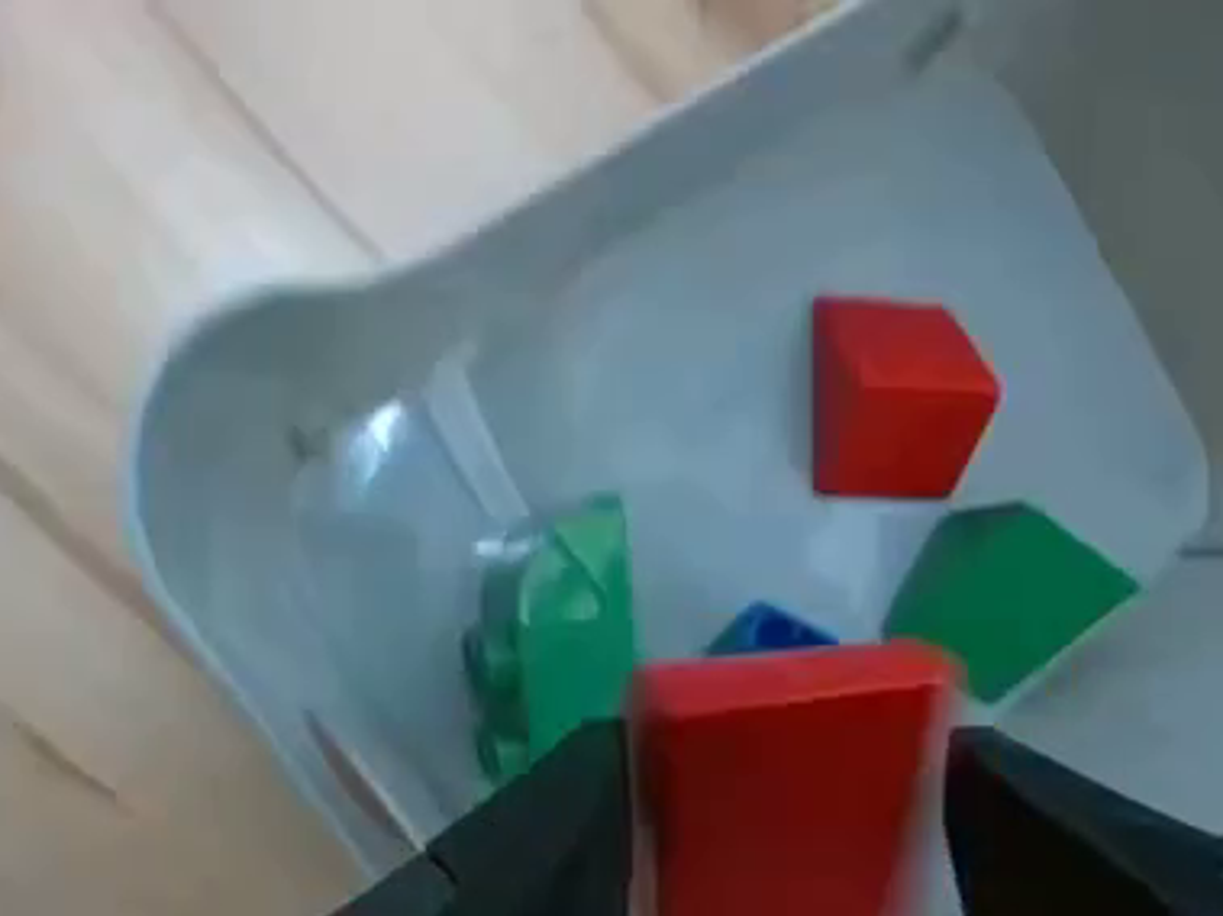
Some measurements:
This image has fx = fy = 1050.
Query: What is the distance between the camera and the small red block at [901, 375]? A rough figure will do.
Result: 20 cm.
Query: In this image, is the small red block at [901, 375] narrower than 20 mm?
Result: No.
